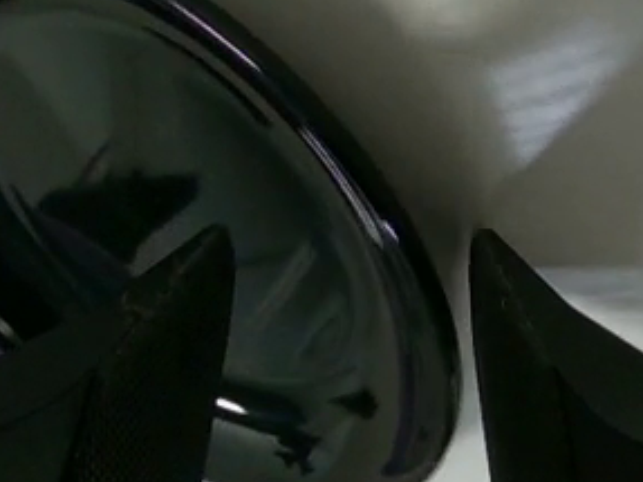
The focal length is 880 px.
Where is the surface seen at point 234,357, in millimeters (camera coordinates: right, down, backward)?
(-18, 24, -193)

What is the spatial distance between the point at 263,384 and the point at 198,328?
7.1cm

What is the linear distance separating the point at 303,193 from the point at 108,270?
7.1cm

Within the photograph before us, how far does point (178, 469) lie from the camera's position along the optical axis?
0.381 ft

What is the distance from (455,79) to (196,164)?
0.173 feet

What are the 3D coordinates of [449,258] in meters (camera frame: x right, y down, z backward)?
(0.023, 0.003, -0.155)

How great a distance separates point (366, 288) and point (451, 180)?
0.02 meters

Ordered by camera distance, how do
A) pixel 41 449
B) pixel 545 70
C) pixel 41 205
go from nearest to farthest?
pixel 41 449 < pixel 545 70 < pixel 41 205

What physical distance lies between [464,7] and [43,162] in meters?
0.10

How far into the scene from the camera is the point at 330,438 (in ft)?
0.62

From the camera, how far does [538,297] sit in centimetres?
10.9

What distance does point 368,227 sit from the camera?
5.35 inches

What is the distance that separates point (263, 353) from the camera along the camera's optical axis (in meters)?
0.19

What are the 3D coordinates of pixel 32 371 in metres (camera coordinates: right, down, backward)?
(-0.028, 0.012, -0.090)

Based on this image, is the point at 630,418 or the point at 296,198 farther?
the point at 296,198

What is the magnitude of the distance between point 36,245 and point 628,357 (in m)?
0.15

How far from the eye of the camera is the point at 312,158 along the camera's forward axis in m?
0.13

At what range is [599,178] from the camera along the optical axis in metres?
0.13

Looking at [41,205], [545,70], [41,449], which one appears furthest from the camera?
[41,205]

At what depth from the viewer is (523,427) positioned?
9.4 cm

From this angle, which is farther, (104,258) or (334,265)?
(104,258)

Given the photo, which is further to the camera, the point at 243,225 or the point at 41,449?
the point at 243,225

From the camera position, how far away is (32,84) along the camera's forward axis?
16.8cm
